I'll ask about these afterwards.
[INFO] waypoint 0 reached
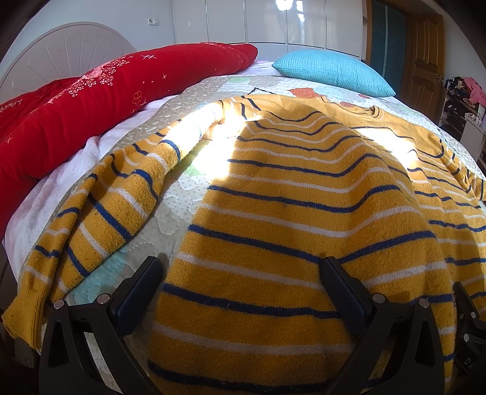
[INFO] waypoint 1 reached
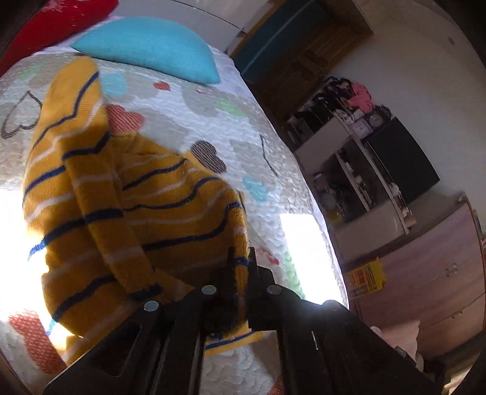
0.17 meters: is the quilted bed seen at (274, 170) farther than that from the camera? yep
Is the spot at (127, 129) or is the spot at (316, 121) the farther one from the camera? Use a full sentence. Of the spot at (127, 129) and the spot at (316, 121), the more distant from the viewpoint is the spot at (316, 121).
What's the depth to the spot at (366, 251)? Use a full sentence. The spot at (366, 251) lies at roughly 1.139 meters from the camera.
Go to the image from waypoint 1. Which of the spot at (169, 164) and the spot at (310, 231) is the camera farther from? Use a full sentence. Measured from the camera, the farther of the spot at (169, 164) and the spot at (310, 231) is the spot at (310, 231).
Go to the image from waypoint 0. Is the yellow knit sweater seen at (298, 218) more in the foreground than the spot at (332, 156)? yep
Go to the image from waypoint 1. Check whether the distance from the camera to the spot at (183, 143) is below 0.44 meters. yep
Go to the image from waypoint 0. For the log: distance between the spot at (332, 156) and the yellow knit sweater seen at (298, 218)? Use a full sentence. The 3D distance between the spot at (332, 156) and the yellow knit sweater seen at (298, 218) comes to 0.092 meters.
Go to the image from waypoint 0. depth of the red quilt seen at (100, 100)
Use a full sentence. Measured from the camera, the red quilt seen at (100, 100) is 0.250 meters away.
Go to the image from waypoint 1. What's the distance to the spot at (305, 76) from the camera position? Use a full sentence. The spot at (305, 76) lies at roughly 2.017 meters from the camera.
